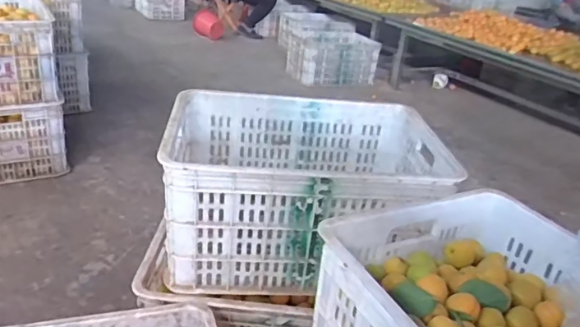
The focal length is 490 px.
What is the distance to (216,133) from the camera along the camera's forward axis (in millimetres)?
1119

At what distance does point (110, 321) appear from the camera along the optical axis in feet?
2.67

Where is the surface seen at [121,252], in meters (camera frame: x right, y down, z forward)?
(-0.482, 0.255, 1.402)

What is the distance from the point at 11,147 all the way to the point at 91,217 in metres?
0.43

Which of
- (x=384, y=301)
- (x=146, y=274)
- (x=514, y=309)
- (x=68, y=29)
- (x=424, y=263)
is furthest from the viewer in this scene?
(x=68, y=29)

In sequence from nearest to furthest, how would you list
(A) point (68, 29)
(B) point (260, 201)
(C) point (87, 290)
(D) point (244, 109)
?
(B) point (260, 201) → (D) point (244, 109) → (C) point (87, 290) → (A) point (68, 29)

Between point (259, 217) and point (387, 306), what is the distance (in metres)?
0.36

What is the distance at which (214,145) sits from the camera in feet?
3.71

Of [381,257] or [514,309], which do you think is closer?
[514,309]

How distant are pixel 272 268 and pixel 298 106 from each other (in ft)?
1.26

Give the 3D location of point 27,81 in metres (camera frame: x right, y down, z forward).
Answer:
(-0.853, -0.266, 1.595)

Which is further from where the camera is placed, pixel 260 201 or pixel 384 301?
pixel 260 201

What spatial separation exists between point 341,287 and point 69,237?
107.5 centimetres

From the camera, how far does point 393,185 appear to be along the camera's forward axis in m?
0.84

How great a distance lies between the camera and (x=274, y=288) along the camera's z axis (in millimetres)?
935

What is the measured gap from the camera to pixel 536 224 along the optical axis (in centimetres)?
73.7

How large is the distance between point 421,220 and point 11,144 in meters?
1.43

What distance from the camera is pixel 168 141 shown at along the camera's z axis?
0.84 metres

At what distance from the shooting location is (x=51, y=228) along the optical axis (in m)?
1.46

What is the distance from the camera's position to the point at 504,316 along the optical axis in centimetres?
62.3

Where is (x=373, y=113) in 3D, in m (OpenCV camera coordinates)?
(0.193, -0.115, 1.137)

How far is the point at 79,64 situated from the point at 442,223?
1928 millimetres
